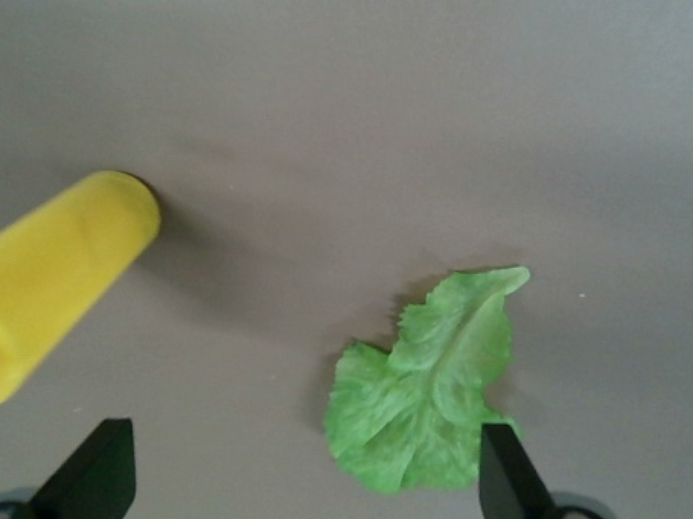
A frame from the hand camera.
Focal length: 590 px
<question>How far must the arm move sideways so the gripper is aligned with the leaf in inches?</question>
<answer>1.7 inches to the right</answer>
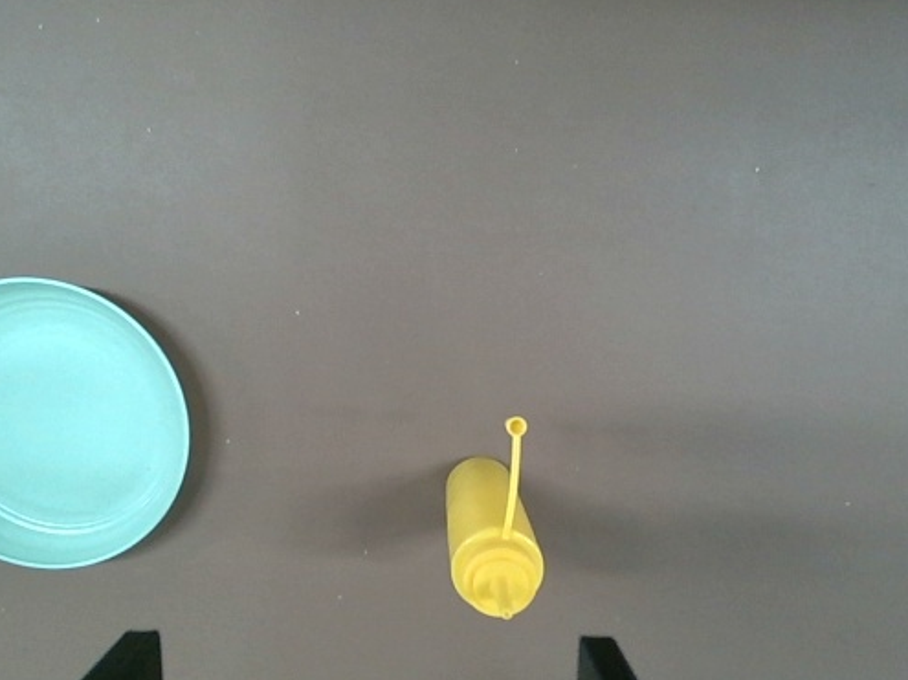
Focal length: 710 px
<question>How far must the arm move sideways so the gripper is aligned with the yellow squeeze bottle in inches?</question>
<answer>2.0 inches to the right</answer>
